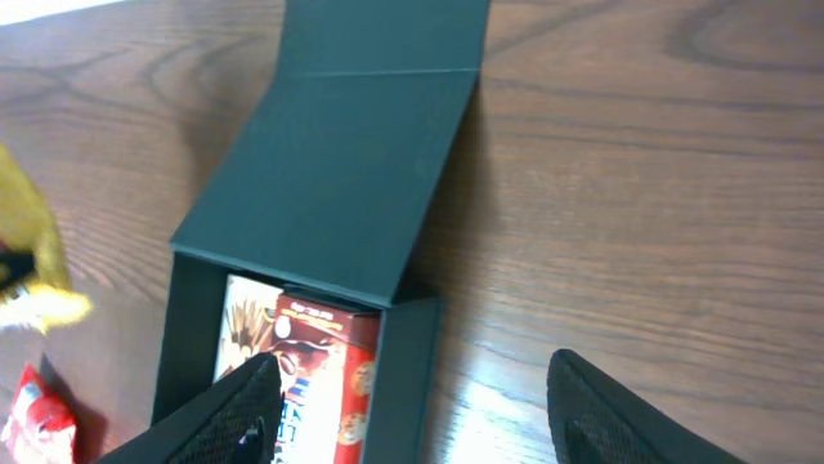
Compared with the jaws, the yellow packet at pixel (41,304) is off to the left.
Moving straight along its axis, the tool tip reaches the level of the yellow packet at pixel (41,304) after 6.9 in.
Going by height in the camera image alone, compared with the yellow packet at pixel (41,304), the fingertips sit lower.
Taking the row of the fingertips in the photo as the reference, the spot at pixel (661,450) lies below it.
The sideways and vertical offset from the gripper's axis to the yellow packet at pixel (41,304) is 10.4 in to the left and 4.0 in down.
